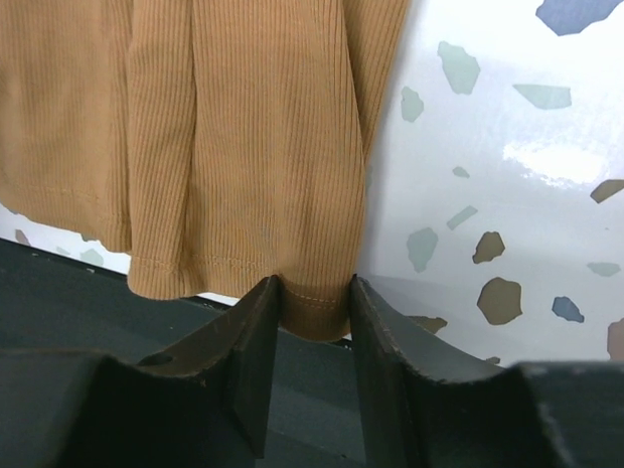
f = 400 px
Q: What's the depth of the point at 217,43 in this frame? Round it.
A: 13 cm or so.
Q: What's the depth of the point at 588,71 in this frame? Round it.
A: 10 cm or so.
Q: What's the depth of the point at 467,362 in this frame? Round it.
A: 7 cm or so.
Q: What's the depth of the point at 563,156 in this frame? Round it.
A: 11 cm or so.
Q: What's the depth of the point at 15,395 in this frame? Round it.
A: 3 cm or so.
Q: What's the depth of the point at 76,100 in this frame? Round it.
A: 15 cm or so.
